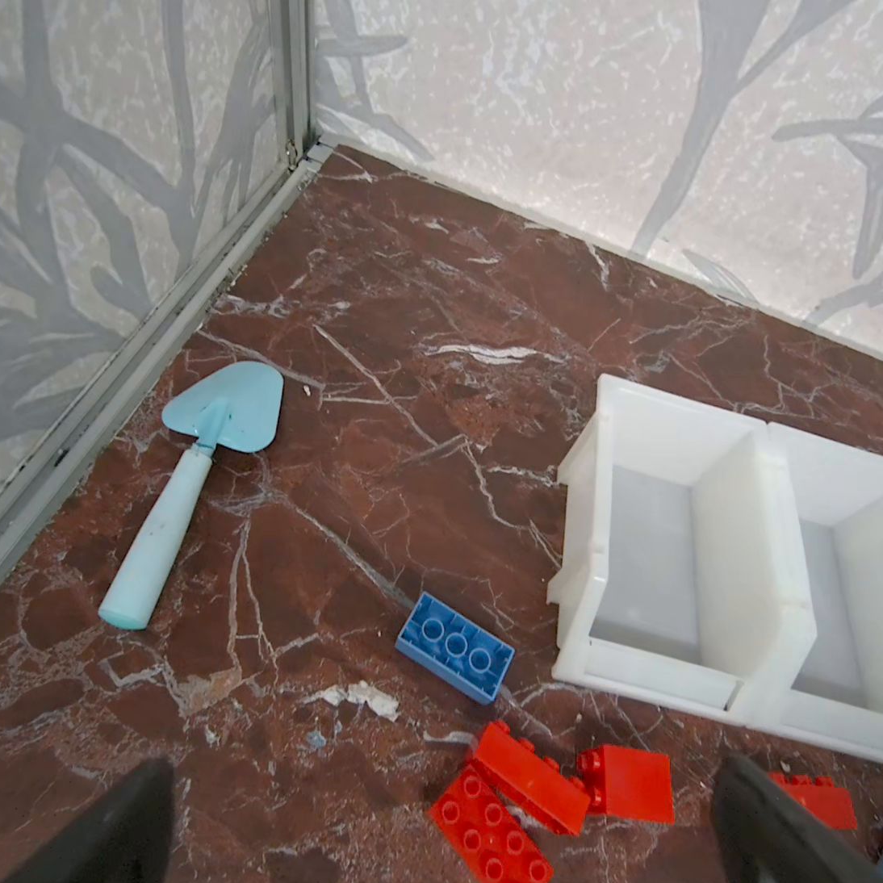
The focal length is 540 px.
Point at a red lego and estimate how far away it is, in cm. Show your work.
Pixel: (483, 832)
Endpoints: (466, 864), (518, 824)
Size in pixels = √((518 - 466)² + (864 - 824)²) = 66 px
Physical size ≈ 3.2 cm
Distance = focal length · physical size / size in pixels = 540 · 3.2 / 66 = 26.2 cm
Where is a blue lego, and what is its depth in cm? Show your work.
Pixel: (468, 657)
Endpoints: (408, 619), (502, 680)
Size in pixels = √((502 - 408)² + (680 - 619)²) = 112 px
Physical size ≈ 6.6 cm
Distance = focal length · physical size / size in pixels = 540 · 6.6 / 112 = 31.8 cm
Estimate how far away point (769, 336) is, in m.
0.545
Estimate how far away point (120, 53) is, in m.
0.363
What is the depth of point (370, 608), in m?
0.343
